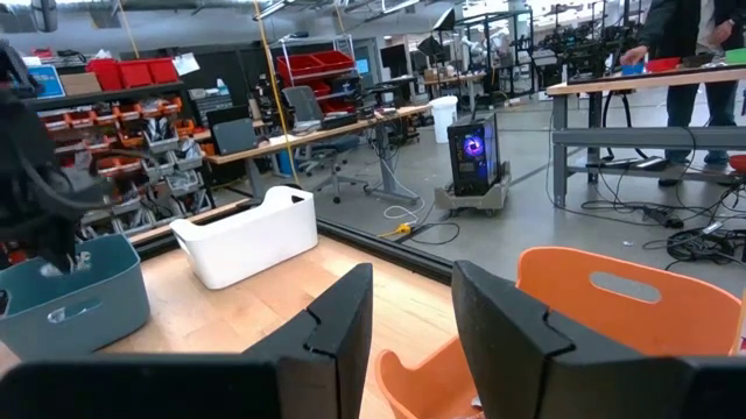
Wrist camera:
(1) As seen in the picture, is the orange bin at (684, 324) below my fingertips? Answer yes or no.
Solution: Yes.
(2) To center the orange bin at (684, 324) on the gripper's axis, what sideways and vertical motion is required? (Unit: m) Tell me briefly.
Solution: Go 0.197 metres to the right and 0.103 metres down.
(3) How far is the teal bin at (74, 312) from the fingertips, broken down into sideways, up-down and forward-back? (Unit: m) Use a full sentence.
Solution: The arm brings its fingertips to the teal bin at (74, 312) by translating the gripper 0.333 metres to the left, 0.184 metres down and 0.239 metres forward.
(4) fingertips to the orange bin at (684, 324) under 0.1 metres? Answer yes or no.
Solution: no
